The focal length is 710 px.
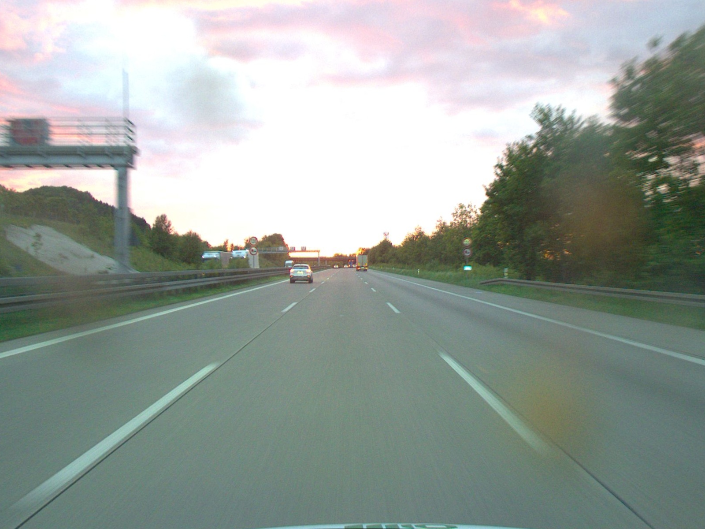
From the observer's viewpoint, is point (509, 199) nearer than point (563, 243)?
No

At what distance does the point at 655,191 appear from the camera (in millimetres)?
32964

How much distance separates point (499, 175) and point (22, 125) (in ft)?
117

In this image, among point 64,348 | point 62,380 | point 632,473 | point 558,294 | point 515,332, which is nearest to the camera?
point 632,473

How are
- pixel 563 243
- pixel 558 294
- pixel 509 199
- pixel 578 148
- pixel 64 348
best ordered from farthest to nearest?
pixel 509 199 > pixel 563 243 > pixel 578 148 > pixel 558 294 > pixel 64 348

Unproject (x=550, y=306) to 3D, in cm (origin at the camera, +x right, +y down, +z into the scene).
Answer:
(742, 150, 2659)

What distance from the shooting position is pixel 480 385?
30.3ft

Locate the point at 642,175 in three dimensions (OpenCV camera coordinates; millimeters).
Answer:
(12378, -3626, 30141)

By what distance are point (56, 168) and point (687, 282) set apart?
25.7 metres

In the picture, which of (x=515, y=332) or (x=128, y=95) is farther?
(x=128, y=95)

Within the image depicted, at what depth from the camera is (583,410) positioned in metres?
7.67

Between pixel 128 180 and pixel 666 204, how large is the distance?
24.2 metres

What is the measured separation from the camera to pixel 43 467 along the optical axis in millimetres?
5469

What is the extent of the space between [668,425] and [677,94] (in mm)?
21255

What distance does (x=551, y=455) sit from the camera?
5833 millimetres

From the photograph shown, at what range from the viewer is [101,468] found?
5.43 metres

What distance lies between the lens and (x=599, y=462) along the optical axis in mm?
5602

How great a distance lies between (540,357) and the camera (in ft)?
39.6

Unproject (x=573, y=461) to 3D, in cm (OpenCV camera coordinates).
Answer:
(173, 147, 558)

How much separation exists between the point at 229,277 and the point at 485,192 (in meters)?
20.7

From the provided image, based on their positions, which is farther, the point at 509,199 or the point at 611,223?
the point at 509,199

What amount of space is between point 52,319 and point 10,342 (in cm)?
383

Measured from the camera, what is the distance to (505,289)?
4011cm
